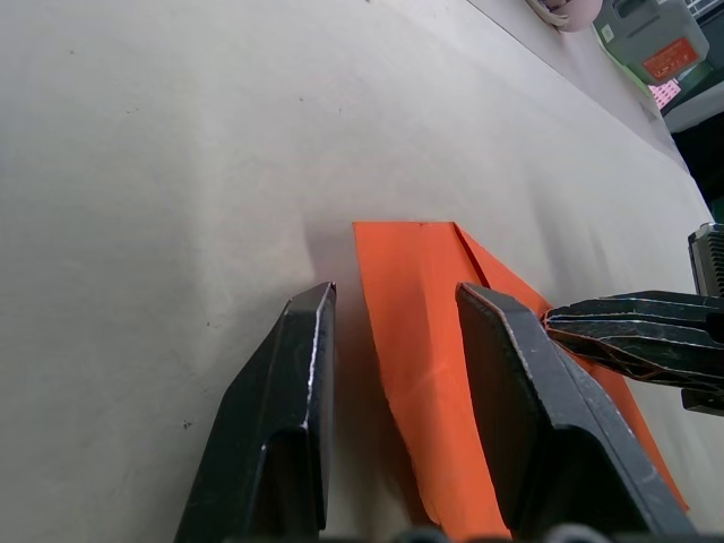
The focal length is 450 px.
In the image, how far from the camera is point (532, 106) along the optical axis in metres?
0.266

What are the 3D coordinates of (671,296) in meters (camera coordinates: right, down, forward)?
(0.112, 0.010, 0.159)

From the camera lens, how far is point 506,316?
7.6 cm

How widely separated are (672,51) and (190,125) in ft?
2.031

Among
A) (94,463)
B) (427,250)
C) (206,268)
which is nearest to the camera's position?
(94,463)

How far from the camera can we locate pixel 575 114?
324 millimetres

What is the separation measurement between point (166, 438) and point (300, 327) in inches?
1.17

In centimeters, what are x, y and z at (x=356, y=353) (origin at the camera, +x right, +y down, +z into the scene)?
(-0.1, 2.0, 10.6)

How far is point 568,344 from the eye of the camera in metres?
0.166

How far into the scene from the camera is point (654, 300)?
0.160m

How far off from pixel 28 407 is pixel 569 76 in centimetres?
39.9

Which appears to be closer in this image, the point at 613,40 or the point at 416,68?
the point at 416,68

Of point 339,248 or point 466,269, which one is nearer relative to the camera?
point 339,248

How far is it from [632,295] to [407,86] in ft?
0.387

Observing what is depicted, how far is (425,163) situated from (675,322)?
10.4 centimetres

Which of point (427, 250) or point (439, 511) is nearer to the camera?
point (439, 511)

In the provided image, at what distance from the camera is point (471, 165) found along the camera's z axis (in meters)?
0.187

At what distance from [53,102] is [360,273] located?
7.6 centimetres

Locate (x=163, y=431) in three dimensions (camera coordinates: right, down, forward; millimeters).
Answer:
(-34, 28, 76)

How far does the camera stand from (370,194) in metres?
0.136

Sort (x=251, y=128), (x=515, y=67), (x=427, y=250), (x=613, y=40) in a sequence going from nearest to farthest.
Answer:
(x=251, y=128) < (x=427, y=250) < (x=515, y=67) < (x=613, y=40)

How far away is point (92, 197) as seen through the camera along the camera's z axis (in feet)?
0.274

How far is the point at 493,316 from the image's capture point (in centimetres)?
7.7
